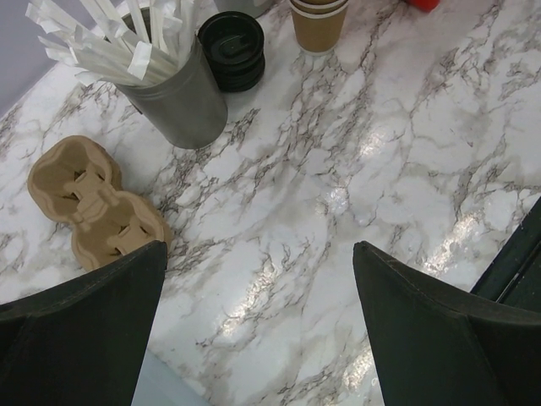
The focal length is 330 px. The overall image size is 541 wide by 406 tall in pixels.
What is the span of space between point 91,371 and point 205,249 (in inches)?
14.54

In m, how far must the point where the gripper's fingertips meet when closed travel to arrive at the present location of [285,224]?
0.305

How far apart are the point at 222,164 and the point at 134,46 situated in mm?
198

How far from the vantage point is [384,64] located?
49.4cm

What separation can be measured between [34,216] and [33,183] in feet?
0.289

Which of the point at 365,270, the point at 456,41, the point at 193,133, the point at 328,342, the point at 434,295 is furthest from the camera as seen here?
the point at 456,41

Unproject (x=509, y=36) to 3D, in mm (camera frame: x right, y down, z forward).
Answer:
(349, -251, 484)

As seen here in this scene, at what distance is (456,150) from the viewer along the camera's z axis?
0.453 metres

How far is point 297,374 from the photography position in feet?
1.340

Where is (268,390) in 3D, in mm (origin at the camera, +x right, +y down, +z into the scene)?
(-6, 227, 407)

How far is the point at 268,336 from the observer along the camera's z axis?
42.2 cm

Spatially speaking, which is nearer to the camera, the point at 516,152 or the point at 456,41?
the point at 516,152

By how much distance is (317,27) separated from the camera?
43.5cm

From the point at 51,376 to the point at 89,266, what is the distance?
0.367 m

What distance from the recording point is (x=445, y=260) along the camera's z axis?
0.422 metres

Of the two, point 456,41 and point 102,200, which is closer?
point 102,200

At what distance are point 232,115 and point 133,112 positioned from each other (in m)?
0.161

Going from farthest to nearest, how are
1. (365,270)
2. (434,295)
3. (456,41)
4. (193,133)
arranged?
(456,41) → (193,133) → (365,270) → (434,295)

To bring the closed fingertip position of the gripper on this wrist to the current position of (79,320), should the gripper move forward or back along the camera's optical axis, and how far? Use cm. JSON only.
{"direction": "back", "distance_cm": 6.6}

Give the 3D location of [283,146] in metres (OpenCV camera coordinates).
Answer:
(0.016, -0.087, 0.479)

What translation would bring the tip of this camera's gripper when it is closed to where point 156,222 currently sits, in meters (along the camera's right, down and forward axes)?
(-0.134, 0.000, 0.251)

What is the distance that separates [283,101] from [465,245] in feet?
1.048

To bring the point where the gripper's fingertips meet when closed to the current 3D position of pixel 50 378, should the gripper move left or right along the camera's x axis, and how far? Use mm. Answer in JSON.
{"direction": "left", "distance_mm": 43}

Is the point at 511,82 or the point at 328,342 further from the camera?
the point at 511,82

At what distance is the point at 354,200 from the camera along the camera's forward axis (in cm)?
45.2

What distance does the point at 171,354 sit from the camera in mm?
427

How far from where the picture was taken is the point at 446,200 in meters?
0.439
